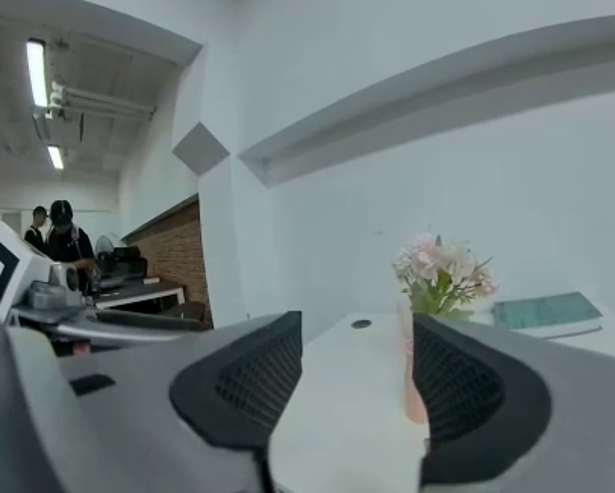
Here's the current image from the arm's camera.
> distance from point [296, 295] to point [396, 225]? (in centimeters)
58.7 cm.
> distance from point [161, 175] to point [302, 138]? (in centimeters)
192.9 cm.
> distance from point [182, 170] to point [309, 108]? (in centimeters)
140.1 cm.
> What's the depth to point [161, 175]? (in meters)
2.147 m.
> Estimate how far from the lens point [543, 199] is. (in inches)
16.0 in.
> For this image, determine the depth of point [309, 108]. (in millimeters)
719 mm.
